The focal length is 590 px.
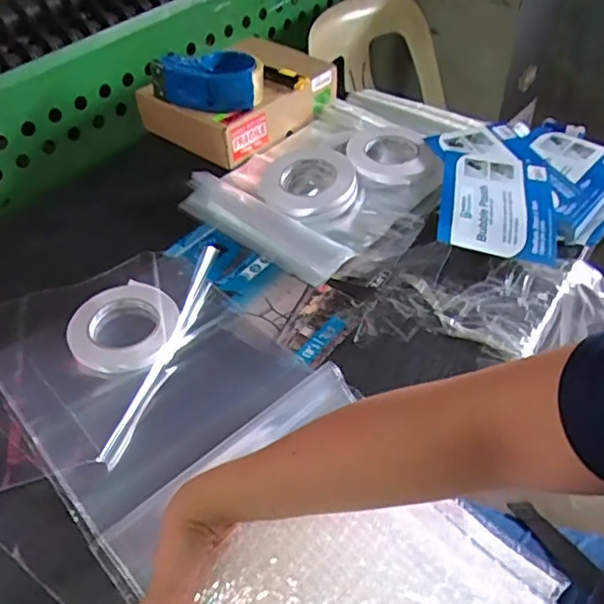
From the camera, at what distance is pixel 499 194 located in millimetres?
795

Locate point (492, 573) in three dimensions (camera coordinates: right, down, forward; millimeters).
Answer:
(115, 164, 358)

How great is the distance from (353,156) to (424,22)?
658mm

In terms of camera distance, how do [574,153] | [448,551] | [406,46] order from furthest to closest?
1. [406,46]
2. [574,153]
3. [448,551]

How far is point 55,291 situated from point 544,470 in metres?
0.60

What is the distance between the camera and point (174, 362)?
25.78 inches

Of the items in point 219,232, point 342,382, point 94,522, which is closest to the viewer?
point 94,522

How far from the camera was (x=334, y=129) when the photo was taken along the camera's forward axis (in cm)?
98.7

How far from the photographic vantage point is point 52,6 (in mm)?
899

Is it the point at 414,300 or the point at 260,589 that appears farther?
the point at 414,300

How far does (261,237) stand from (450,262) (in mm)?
242

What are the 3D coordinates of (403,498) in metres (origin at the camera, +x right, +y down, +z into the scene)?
(0.062, 0.120, 0.362)

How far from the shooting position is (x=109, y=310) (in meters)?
0.70

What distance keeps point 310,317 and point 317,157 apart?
0.28 metres

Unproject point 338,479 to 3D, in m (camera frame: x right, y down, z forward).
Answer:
(0.023, 0.111, 0.371)

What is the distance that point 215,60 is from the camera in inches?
34.37

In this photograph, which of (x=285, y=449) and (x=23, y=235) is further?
(x=23, y=235)

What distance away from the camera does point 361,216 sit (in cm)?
81.4

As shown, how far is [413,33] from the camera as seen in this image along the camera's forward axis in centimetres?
135.8

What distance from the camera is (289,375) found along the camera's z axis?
2.055ft

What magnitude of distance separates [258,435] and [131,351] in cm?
18.7

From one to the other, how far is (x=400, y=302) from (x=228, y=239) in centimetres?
24.6

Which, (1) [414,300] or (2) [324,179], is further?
(2) [324,179]
